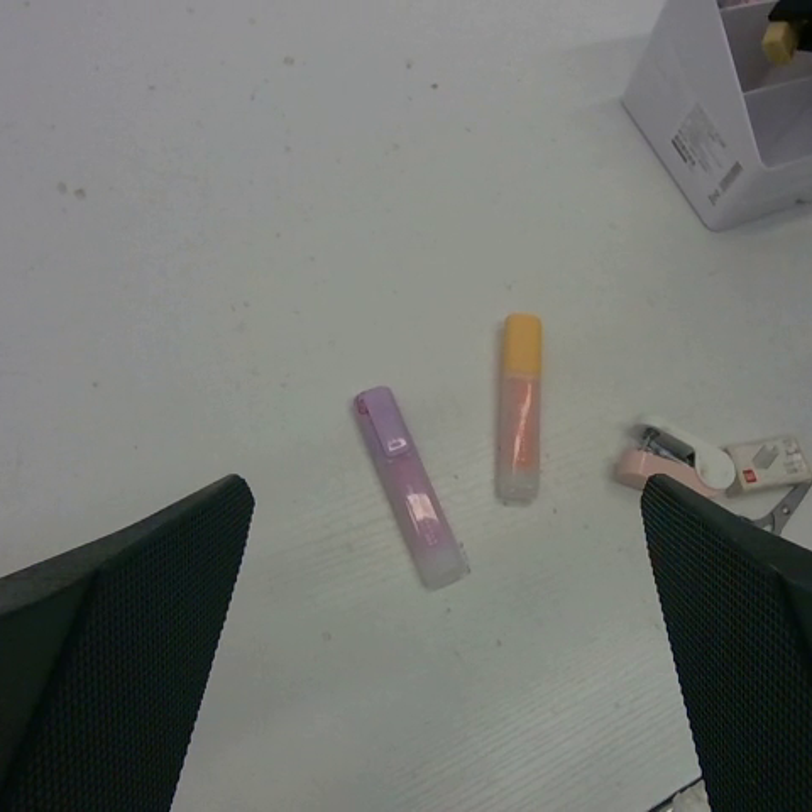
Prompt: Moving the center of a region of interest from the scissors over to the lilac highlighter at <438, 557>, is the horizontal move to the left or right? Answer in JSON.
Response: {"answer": "left"}

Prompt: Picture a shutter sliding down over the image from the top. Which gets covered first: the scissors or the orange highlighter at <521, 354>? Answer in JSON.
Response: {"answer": "the orange highlighter"}

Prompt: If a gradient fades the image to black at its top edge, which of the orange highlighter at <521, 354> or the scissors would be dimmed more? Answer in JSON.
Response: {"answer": "the orange highlighter"}

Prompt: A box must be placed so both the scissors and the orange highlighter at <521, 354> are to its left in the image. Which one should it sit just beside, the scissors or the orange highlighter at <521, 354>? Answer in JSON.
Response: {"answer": "the scissors"}

